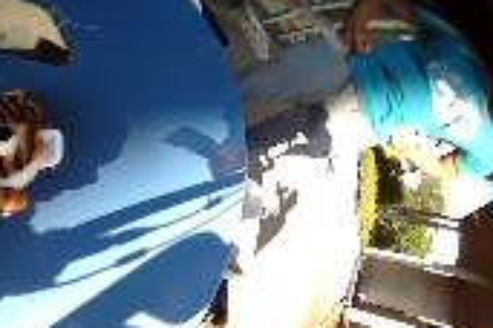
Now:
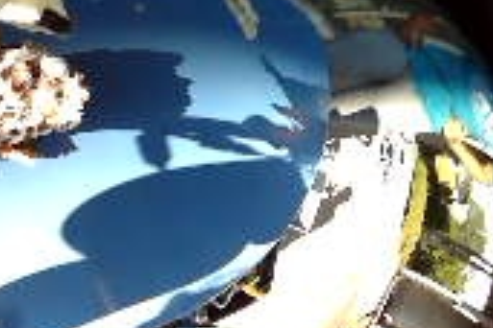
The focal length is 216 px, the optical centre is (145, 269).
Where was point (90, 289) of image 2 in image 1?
out of view
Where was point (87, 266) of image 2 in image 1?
out of view
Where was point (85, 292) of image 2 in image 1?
out of view
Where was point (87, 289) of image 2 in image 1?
out of view
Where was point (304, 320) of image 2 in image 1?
out of view
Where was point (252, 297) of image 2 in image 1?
out of view
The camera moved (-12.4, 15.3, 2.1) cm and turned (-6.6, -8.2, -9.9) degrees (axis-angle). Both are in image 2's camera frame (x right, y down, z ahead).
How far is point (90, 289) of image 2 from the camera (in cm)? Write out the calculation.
In image 1: out of view, so can't triangulate
Depth ≈ 27.0 cm
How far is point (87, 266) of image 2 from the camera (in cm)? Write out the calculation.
In image 1: out of view, so can't triangulate
Depth ≈ 25.8 cm
